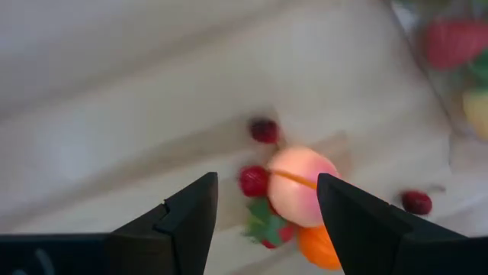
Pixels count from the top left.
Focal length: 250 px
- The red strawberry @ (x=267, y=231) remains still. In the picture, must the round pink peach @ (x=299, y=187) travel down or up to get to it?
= down
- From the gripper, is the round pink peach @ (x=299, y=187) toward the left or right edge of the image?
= right
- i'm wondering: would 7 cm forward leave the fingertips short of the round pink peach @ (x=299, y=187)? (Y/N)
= N.
